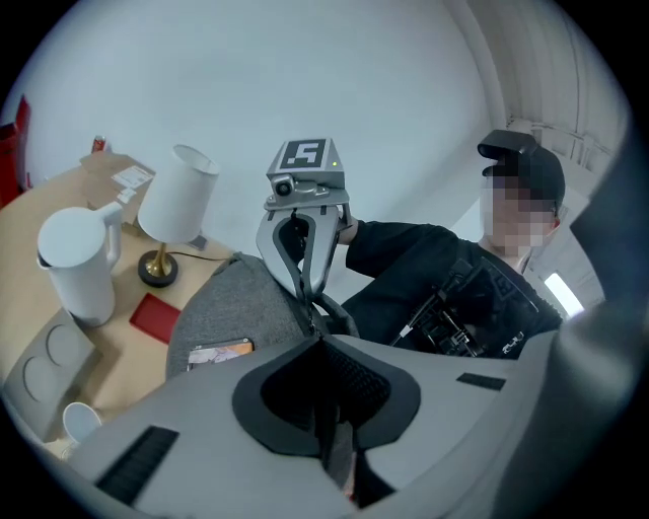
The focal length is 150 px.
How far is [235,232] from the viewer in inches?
25.59

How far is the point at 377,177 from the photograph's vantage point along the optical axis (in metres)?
0.657

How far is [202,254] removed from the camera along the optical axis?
48.2cm

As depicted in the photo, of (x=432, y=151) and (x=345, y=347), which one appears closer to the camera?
(x=345, y=347)

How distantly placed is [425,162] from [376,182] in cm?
31.9

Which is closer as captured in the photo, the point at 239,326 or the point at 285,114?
the point at 239,326

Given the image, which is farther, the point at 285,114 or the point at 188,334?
the point at 285,114

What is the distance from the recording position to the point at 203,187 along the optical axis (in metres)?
0.227

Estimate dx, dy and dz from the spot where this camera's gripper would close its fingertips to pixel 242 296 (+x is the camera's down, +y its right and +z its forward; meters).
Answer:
(-0.013, -0.082, 0.024)

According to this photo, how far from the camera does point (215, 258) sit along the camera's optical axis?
1.726 ft

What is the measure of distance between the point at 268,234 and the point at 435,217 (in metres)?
1.035

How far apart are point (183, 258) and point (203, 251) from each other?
9.1 centimetres

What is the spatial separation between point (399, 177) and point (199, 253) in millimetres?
941

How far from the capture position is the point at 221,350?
0.328 feet

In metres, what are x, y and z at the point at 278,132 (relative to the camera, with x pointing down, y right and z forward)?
(-0.446, -0.156, 0.463)

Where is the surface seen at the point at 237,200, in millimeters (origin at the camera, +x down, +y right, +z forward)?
(-221, -343, 569)

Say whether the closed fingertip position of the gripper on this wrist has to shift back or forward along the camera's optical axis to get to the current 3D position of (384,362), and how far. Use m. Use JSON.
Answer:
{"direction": "back", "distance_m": 0.047}

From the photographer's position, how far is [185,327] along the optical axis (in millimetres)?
113

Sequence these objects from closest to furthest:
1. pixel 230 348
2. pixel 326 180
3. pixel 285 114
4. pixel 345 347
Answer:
pixel 345 347
pixel 230 348
pixel 326 180
pixel 285 114

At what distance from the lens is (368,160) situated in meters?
0.602

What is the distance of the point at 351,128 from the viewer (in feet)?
1.682

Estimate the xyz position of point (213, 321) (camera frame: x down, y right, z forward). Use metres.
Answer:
(0.063, -0.099, 0.118)

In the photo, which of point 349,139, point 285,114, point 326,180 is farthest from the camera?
point 349,139

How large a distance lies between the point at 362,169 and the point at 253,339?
2.363 feet

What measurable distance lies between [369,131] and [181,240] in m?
0.746

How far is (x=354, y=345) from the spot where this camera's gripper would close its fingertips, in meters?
0.029

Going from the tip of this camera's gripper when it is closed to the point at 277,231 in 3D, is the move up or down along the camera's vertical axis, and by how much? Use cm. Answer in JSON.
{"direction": "up", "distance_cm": 7.7}
